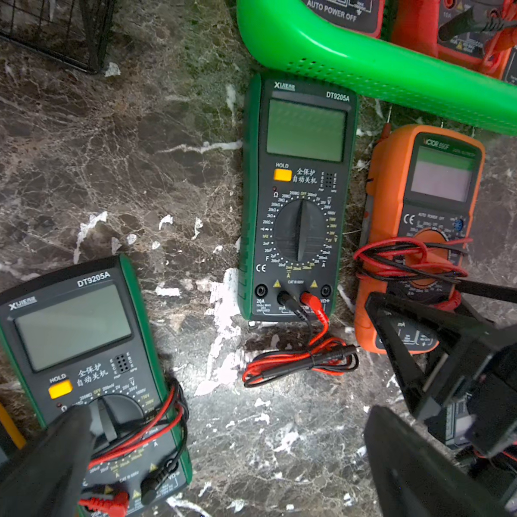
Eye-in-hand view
In the wrist camera's image, what's the vertical gap between the green multimeter at 298,201 and the gripper's pointing direction? Use mm. Tell me briefly.
Approximately 25 mm up.
How far should I advance the hand so its fingertips are level with the green multimeter at 298,201? Use mm. Tell me briefly.
The green multimeter at 298,201: 149 mm.
In this wrist-cam shot, is the green multimeter at 298,201 right of the fingers? Reply YES or NO.
YES
